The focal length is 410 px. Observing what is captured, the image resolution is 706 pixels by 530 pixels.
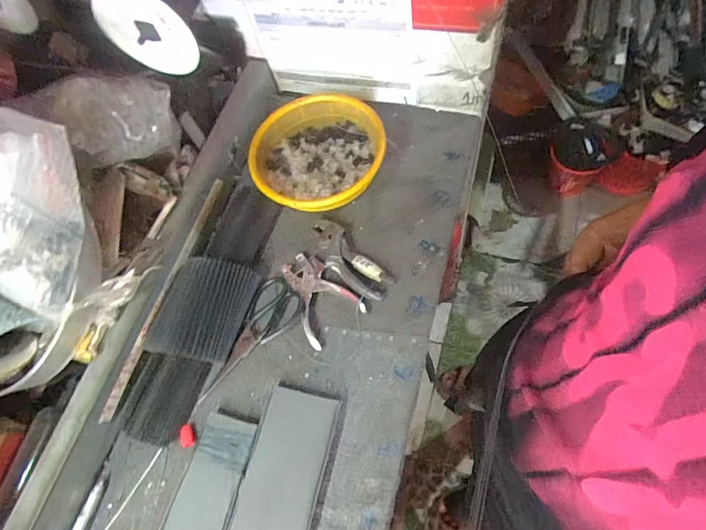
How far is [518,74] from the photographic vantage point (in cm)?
149.5

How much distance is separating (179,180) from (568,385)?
647 millimetres

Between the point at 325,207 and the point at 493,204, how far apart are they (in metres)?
1.133

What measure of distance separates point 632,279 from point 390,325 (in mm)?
394

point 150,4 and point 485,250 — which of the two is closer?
point 150,4

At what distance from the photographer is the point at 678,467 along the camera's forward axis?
208mm

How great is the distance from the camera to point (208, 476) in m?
0.552

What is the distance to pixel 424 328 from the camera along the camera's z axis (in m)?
0.622

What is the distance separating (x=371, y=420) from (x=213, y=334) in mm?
270

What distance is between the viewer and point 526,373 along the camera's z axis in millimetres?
377

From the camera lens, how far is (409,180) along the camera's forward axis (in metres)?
0.732

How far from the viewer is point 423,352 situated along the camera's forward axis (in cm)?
60.7

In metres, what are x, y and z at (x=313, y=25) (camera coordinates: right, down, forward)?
(-0.069, -0.417, 0.715)

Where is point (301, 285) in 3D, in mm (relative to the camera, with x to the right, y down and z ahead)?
(-83, 33, 663)

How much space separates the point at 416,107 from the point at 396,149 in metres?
0.114

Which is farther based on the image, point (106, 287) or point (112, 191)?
point (112, 191)

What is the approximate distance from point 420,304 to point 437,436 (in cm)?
89.6

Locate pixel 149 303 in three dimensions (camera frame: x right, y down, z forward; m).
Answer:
(-0.312, 0.059, 0.630)

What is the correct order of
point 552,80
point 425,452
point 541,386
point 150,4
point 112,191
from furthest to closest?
point 552,80
point 425,452
point 112,191
point 150,4
point 541,386

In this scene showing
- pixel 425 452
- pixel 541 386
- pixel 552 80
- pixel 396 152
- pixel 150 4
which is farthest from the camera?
pixel 552 80

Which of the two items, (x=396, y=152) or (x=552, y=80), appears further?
(x=552, y=80)

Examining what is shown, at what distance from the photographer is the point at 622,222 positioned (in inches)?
24.47

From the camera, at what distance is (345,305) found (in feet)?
2.116
